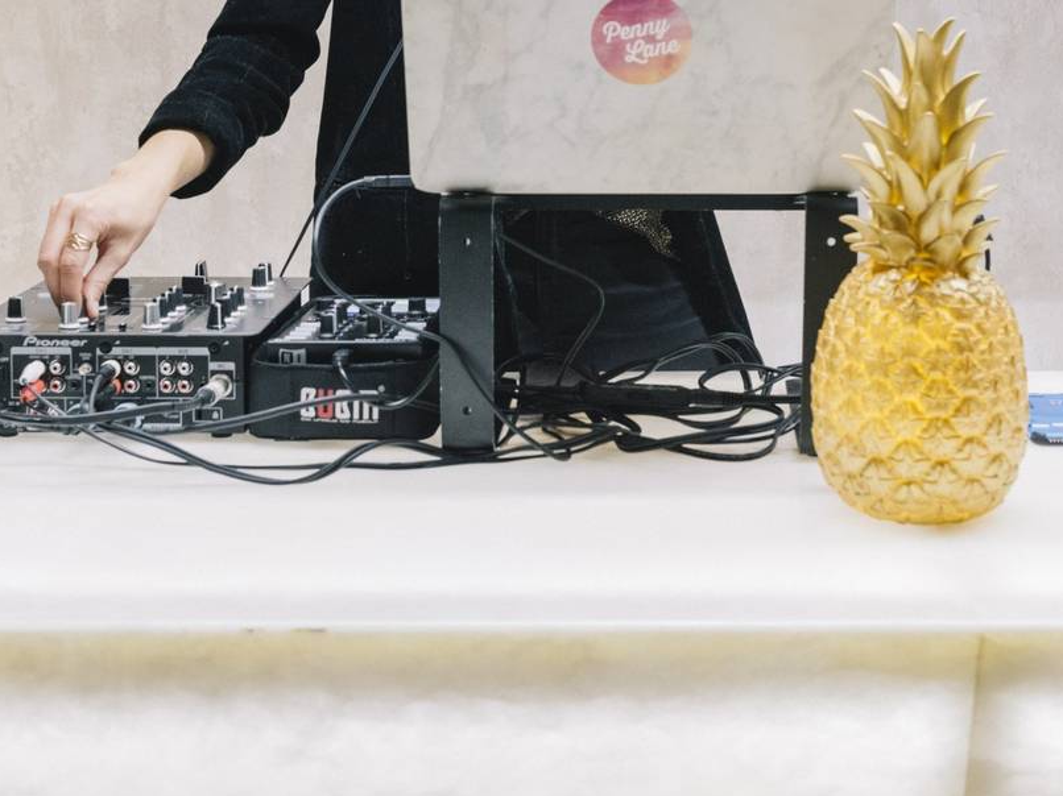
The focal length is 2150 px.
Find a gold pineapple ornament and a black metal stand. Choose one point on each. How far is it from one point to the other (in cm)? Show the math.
Gold pineapple ornament: pixel (922, 314), depth ≈ 131.0 cm
Black metal stand: pixel (480, 291), depth ≈ 154.2 cm
Gap across the image ≈ 27.0 cm
Depth gap = 154.2 - 131.0 = 23.2 cm
Distance = √(gap across the image² + depth gap²) = √(27.0² + 23.2²) = 35.6 cm
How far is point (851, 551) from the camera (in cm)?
131.9
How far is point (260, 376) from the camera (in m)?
1.587
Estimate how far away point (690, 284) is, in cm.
205.2
